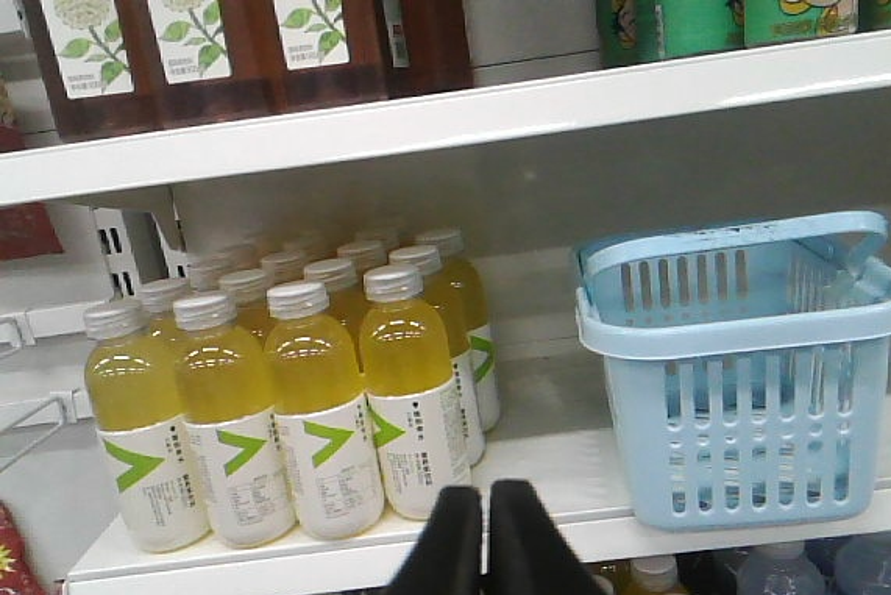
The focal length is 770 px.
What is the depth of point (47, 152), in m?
0.461
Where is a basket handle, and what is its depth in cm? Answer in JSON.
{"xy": [823, 233], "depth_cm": 43.3}
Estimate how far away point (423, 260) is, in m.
0.587
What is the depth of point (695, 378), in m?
0.463
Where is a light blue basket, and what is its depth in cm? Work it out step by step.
Pixel: (740, 336)
Edges: (607, 391), (886, 360)
Span in the image = sqrt((886 - 607)**2 + (391 - 360)**2) = 281 px
Real span ~ 16.1 cm
Distance from the camera = focal length * real span / span in the image = 770 * 16.1 / 281 = 44.1 cm
